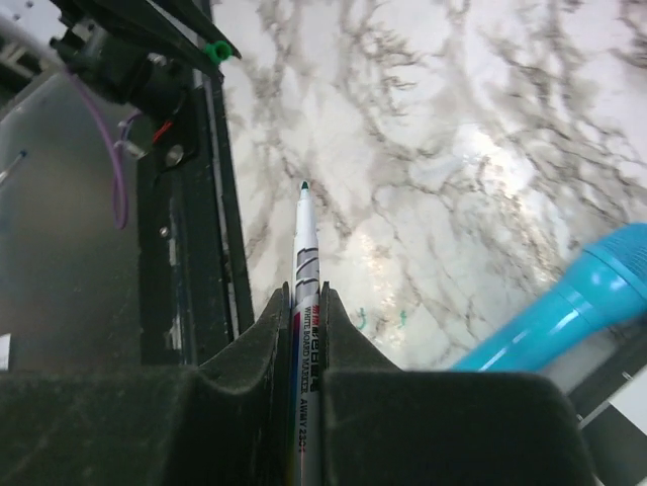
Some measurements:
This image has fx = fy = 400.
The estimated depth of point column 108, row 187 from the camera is fifty-seven centimetres.
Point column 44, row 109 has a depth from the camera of seventy-six centimetres.
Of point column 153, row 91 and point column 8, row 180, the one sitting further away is point column 8, row 180.
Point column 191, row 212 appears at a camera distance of forty-eight centimetres.
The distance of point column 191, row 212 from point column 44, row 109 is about fifty-two centimetres.
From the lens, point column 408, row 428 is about three centimetres away.
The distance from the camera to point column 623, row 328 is twenty-five centimetres.
